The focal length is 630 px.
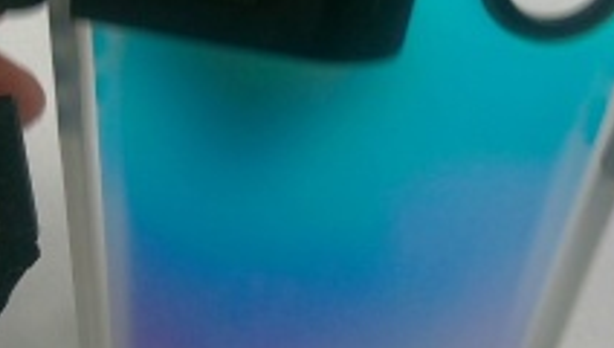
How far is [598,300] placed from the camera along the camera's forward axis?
0.171 m

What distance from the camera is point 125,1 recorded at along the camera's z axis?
6.4 cm

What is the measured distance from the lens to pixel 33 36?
1.050 ft

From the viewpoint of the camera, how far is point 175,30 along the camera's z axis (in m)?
0.063

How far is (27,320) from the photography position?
0.227 meters

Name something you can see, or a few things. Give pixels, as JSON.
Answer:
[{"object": "case", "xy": [366, 201]}]

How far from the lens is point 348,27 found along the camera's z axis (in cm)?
6.2

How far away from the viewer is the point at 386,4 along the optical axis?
6.2cm
